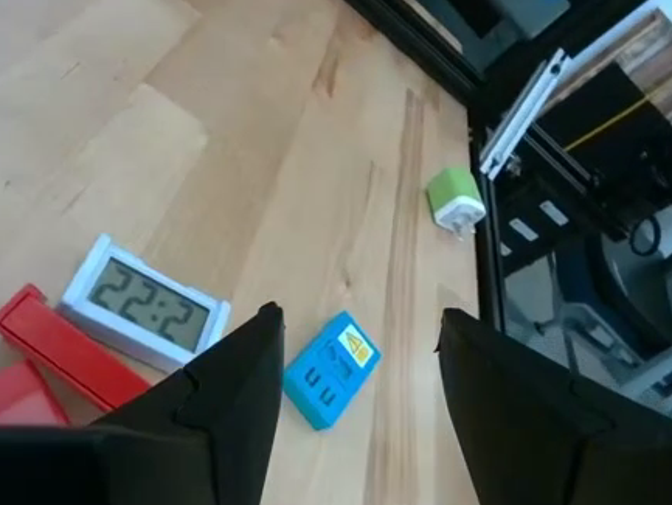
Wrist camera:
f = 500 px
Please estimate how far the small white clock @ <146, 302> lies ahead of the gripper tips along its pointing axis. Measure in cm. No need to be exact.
9
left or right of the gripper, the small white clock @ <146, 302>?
left
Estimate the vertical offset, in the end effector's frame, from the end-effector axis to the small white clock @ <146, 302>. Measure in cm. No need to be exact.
down 4
